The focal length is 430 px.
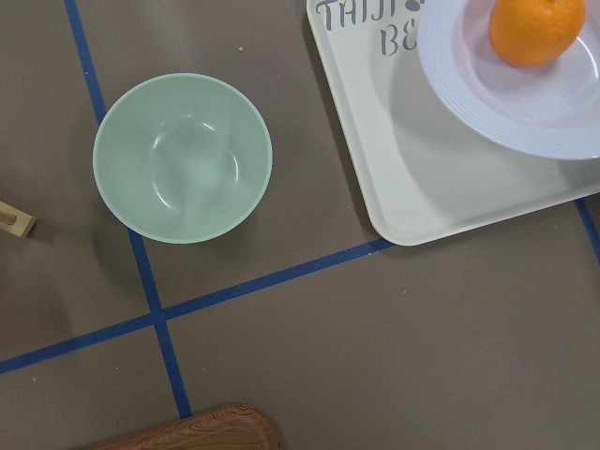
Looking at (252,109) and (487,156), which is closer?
(252,109)

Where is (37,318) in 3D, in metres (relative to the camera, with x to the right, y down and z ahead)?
(-0.219, 0.076, 0.362)

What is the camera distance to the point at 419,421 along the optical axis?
1.220ft

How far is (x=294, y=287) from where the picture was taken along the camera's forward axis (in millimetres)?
381

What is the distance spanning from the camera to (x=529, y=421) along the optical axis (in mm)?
378

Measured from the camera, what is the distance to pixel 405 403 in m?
0.373

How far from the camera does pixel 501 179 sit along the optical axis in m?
0.406

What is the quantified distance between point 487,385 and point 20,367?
15.52 inches

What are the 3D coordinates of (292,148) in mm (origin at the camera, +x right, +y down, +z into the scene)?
(-6, -71, 397)

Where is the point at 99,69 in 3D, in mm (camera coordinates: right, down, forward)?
(-182, -143, 395)

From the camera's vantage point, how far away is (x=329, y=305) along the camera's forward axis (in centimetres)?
38.1

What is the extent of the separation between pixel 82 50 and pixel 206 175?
16.8 centimetres

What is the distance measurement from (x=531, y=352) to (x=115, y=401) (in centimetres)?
35.9

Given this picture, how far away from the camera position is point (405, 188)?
39.8 centimetres

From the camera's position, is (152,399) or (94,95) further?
(94,95)

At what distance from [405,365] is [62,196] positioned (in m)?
0.331

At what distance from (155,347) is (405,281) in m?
0.223

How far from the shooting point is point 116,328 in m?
0.365

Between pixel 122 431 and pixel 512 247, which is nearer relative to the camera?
pixel 122 431

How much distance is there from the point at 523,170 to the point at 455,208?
0.078 m

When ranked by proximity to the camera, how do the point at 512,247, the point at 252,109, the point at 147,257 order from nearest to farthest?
the point at 252,109, the point at 147,257, the point at 512,247

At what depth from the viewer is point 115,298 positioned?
0.368m

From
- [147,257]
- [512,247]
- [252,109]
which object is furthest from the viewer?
[512,247]
